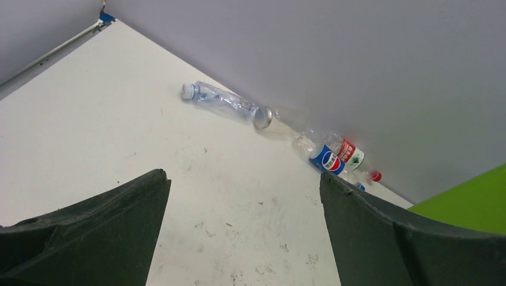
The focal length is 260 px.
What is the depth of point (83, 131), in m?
0.407
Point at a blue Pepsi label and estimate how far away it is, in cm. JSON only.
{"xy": [327, 162], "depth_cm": 66.3}
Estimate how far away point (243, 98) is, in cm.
67.4
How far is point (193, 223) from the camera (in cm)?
42.4
